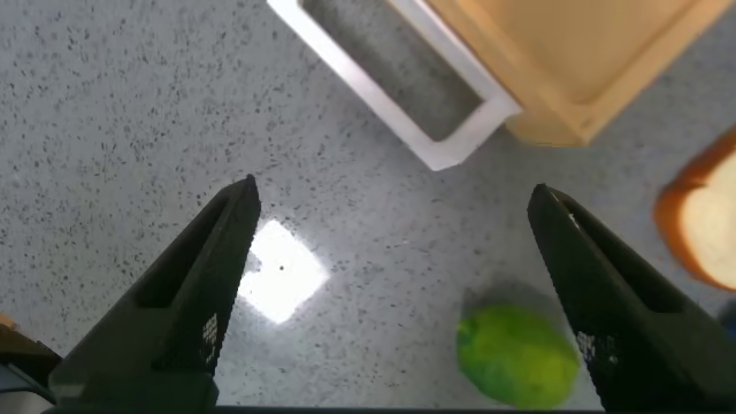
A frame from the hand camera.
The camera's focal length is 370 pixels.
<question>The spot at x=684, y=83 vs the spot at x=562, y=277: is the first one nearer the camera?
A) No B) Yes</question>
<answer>A)</answer>
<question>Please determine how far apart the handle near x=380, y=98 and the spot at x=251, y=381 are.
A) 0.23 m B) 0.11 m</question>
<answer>A)</answer>
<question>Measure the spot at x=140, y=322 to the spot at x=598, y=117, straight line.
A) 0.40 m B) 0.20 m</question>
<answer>B)</answer>
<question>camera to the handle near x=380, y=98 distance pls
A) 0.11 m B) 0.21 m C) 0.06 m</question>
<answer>B)</answer>
